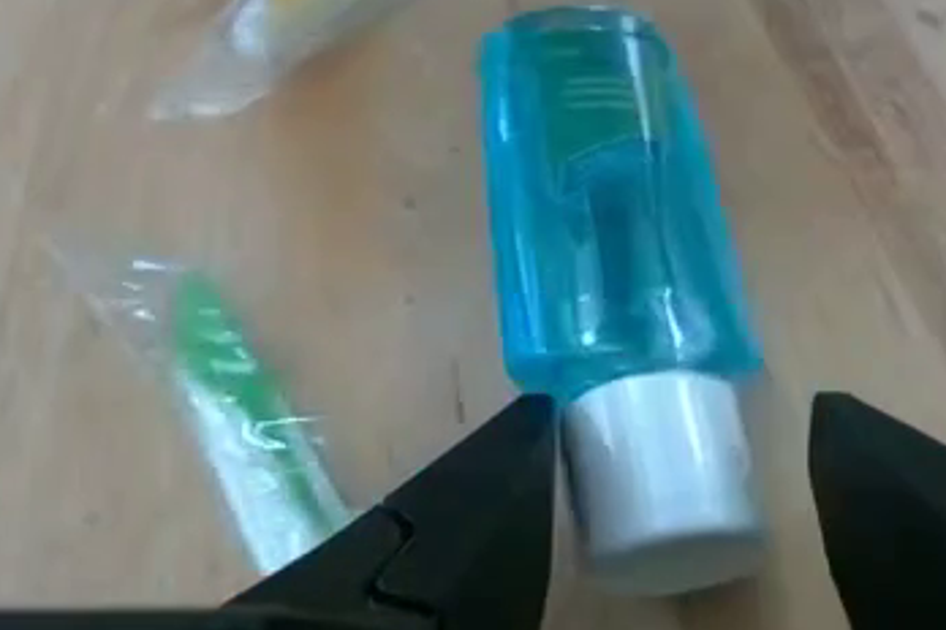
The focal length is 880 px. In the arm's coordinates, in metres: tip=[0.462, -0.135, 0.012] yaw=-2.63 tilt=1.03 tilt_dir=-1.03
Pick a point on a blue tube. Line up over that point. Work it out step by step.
Blue tube: pixel (610, 262)
Going straight down, the gripper lands at: (678, 422)
Offset right in the image ~ -0.008 m
Offset up in the image ~ 0.019 m
Image right, in the arm's axes = (cos(yaw), sin(yaw)) = (cos(-2.63), sin(-2.63)) = (-0.872, -0.490)
Image up, in the arm's axes = (-sin(yaw), cos(yaw)) = (0.490, -0.872)
Move = offset right * image right + offset up * image up = -0.008 * (-0.872, -0.490) + 0.019 * (0.490, -0.872) = (0.016, -0.013) m
Goal = tip + move = (0.462, -0.135) + (0.016, -0.013) = (0.478, -0.148) m
Distance to move = sqrt(0.016**2 + (-0.013)**2) = 0.021 m
Lined up already (within 0.02 m)? 0.021 >= 0.02, so no
